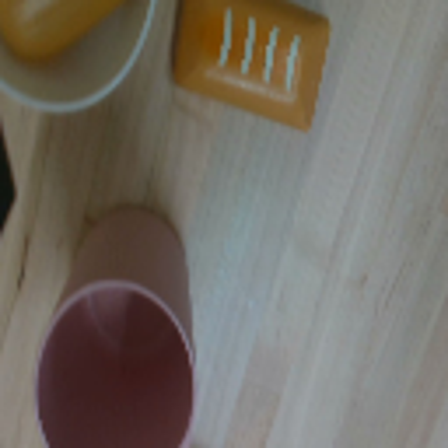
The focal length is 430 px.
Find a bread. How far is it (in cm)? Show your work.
Position in the image: (253, 57)
Edge pixels: (177, 42), (321, 71)
Apparent span = sqrt((321 - 177)^2 + (71 - 42)^2) = 147 px
Real span: about 9.0 cm
Distance from the camera = focal length * real span / apparent span = 430 * 9.0 / 147 = 26.3 cm
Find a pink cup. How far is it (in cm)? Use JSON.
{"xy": [120, 341], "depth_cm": 30.6}
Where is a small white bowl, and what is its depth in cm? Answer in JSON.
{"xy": [92, 71], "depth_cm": 23.5}
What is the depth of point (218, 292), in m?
0.32
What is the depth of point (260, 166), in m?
0.30
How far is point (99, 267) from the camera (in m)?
0.23
